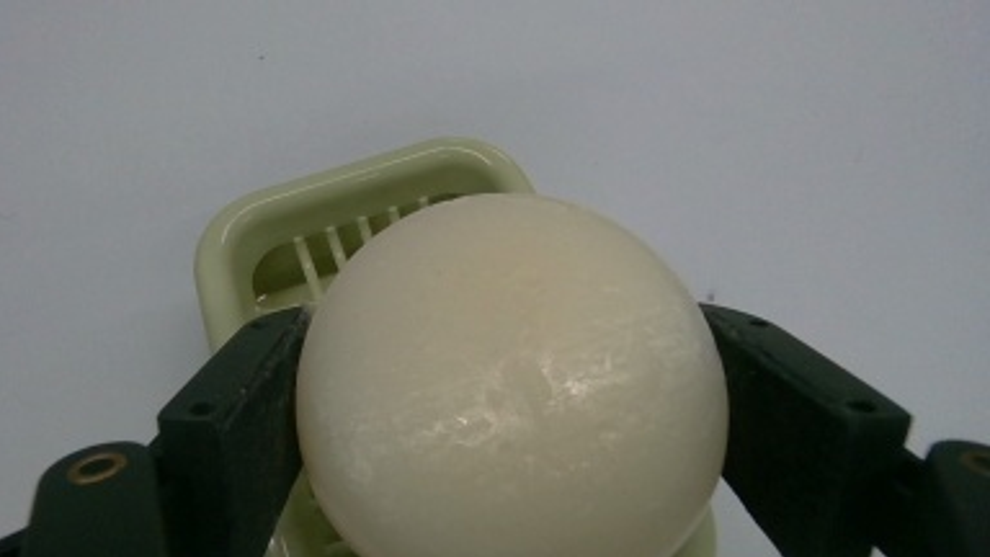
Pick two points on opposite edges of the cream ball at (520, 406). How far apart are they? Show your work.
Real span ~ 6.0 cm
Endpoints: (297, 406), (725, 406)
Span in pixels = 725 - 297 = 428 px
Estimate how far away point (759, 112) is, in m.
0.198
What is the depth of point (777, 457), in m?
0.076
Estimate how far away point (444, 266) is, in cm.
8.0
